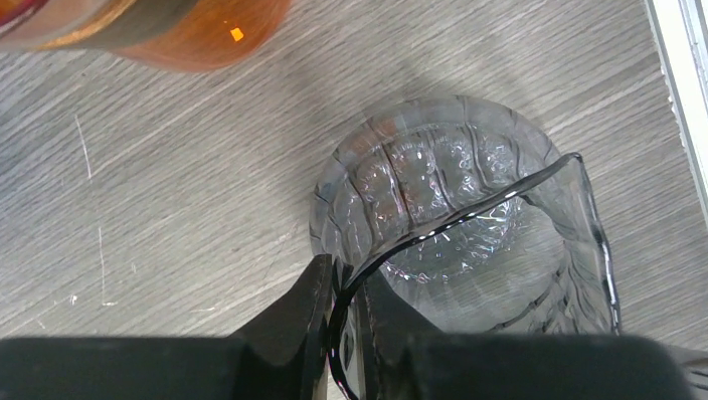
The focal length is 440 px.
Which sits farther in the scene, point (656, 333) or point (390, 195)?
point (656, 333)

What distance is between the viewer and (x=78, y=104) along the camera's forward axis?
0.19 meters

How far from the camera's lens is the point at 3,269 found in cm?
21.2

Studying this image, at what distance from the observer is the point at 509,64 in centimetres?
18.5

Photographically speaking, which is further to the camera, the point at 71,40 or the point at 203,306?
the point at 203,306

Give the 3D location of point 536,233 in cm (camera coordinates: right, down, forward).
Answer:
(8.2, 1.5, 19.6)

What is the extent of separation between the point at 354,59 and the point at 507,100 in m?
0.07

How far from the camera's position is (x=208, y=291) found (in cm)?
21.9

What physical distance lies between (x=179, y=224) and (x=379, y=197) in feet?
0.32

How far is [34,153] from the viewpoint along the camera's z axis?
0.634 feet

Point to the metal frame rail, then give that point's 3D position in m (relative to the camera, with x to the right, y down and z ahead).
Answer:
(704,148), at (0.163, -0.024, 0.202)

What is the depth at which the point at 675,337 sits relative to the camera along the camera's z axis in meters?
0.23

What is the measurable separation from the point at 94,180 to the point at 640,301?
0.28 meters

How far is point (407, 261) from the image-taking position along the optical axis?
200mm

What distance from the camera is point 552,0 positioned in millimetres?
177

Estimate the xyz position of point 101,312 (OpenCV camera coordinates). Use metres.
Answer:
(-0.131, 0.058, 0.222)

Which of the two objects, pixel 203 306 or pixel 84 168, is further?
pixel 203 306

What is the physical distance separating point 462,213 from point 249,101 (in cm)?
10.3
